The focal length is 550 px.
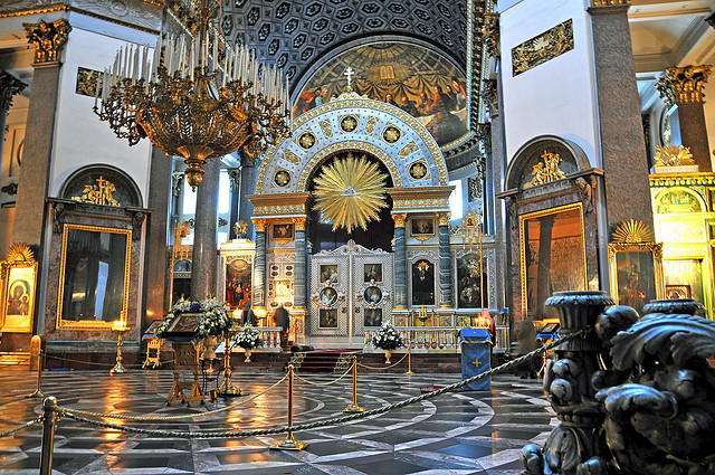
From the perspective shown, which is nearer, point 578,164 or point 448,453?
point 448,453

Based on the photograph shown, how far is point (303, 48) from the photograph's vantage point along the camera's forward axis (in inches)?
1023

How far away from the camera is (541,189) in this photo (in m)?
11.6

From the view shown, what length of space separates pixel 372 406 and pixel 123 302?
10.0m

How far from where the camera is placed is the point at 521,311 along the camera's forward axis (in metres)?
11.9

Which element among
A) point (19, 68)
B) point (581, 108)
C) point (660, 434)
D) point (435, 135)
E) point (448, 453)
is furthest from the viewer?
point (435, 135)

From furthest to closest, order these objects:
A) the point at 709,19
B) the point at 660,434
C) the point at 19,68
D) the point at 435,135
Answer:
the point at 435,135 → the point at 19,68 → the point at 709,19 → the point at 660,434

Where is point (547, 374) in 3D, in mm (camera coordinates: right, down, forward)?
(922, 665, 2639)

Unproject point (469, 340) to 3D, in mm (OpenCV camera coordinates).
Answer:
(2052, 1879, 9969)

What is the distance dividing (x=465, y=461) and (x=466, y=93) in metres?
23.9

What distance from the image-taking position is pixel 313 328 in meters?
20.8

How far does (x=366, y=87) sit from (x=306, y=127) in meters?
6.94

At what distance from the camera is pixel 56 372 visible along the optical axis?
13.3 m

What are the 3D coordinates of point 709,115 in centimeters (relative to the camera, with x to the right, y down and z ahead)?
(1011, -349, 1565)

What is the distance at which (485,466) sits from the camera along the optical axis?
4004 millimetres

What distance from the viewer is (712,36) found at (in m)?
13.8

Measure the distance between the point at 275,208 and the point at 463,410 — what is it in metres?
15.6

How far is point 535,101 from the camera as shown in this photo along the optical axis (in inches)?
477

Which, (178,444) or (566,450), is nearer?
(566,450)

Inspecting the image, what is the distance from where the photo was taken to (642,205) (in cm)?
1045

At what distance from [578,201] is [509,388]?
3.96 metres

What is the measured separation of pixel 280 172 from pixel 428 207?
6.04m

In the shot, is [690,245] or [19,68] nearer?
[690,245]
